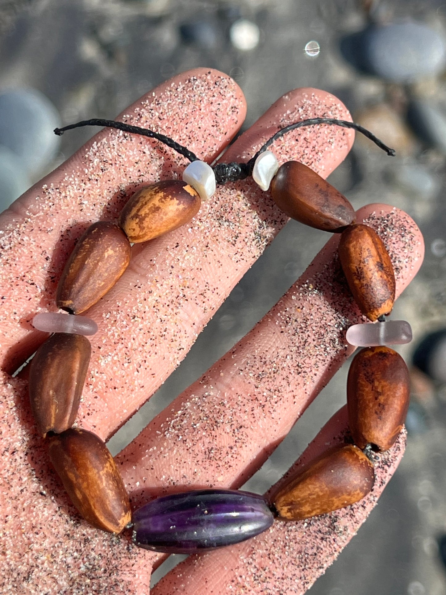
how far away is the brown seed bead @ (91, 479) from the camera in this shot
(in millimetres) Estimated at 131 millimetres.
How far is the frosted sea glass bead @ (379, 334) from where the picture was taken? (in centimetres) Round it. That's 14 centimetres.
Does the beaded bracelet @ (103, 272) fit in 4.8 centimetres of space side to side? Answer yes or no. No.
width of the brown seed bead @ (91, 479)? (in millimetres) I'd put it at 9 millimetres.
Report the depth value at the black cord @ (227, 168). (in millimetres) That's 149 millimetres.
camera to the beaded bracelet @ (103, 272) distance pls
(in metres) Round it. 0.14 metres or so.
